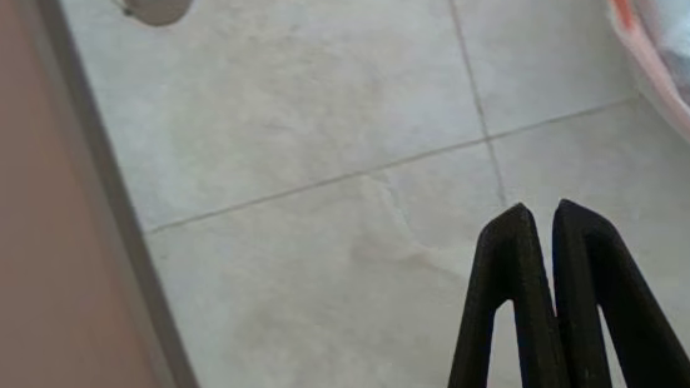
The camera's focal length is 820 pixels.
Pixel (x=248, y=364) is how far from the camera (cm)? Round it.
72

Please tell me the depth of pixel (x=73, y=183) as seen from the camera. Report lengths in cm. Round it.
68

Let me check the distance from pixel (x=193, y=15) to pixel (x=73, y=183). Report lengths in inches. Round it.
6

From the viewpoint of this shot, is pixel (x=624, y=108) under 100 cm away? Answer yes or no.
Yes

